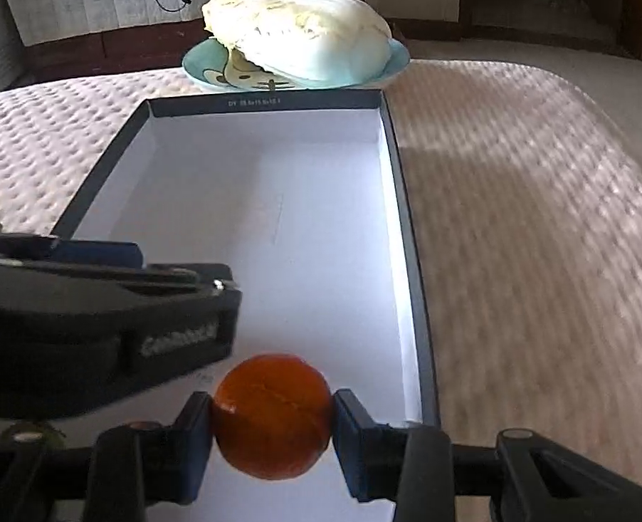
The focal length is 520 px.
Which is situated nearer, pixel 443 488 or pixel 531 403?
pixel 443 488

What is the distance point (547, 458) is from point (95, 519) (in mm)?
73

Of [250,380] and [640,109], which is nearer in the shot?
[250,380]

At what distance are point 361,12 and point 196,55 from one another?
166 millimetres

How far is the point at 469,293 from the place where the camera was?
26.4cm

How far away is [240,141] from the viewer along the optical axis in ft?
1.207

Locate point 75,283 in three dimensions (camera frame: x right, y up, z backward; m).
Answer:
(-0.051, -0.004, -0.102)

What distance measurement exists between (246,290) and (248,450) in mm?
153

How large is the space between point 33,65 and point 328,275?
195.0 centimetres

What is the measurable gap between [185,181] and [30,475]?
28.8cm

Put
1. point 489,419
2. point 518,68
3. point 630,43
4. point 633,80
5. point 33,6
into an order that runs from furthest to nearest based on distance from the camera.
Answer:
point 630,43, point 633,80, point 33,6, point 518,68, point 489,419

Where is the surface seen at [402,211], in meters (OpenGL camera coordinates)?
(0.040, 0.024, -0.255)

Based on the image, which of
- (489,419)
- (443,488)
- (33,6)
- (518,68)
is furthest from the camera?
(33,6)

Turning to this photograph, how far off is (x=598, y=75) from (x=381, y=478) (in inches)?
92.25

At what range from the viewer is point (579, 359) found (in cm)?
22.7

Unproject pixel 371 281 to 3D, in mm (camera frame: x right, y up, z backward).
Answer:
(26, -10, -269)

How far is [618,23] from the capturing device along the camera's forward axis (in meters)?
2.240

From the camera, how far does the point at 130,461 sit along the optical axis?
77 mm

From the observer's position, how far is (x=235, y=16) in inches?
17.63

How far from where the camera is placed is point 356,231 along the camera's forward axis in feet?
0.989

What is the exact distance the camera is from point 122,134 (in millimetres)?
322

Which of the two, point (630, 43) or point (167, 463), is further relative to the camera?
point (630, 43)

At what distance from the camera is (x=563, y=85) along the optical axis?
0.489 metres
